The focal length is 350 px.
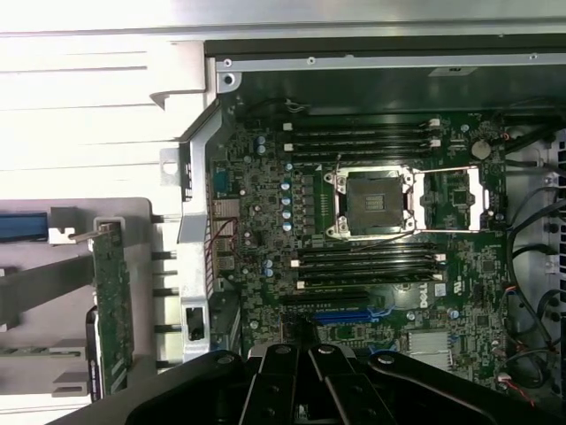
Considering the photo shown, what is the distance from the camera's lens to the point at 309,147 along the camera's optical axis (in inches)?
13.88

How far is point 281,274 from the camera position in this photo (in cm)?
35.9

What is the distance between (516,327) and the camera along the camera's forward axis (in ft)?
1.25

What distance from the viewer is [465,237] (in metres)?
0.36

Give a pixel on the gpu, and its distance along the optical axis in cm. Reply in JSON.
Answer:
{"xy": [112, 300], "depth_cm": 31.4}

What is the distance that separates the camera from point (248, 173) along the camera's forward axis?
0.35 metres

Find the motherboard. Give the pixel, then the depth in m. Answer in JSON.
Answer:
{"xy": [370, 249], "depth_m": 0.360}

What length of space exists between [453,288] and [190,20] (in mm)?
397

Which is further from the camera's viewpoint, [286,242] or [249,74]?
[286,242]

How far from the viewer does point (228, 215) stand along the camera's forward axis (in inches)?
12.88

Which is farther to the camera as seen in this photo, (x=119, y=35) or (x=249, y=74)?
(x=119, y=35)

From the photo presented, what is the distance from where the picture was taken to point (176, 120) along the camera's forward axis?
0.21 meters

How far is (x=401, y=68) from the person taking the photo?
212mm

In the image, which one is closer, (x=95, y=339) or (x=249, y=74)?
(x=249, y=74)

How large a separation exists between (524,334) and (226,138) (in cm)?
37.3

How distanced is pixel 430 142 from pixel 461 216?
0.283ft

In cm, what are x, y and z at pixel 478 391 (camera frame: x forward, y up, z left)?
(8.4, -4.3, -4.8)

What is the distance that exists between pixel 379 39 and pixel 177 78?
123mm

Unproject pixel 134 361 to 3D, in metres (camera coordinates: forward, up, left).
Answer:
(0.356, -0.149, 0.152)
